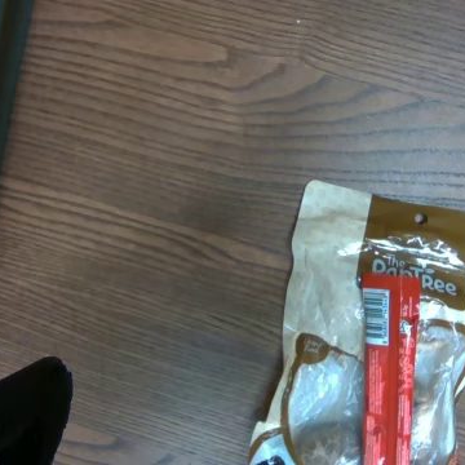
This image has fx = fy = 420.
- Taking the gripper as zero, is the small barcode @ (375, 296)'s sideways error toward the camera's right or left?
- right
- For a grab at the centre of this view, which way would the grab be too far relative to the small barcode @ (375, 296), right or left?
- left
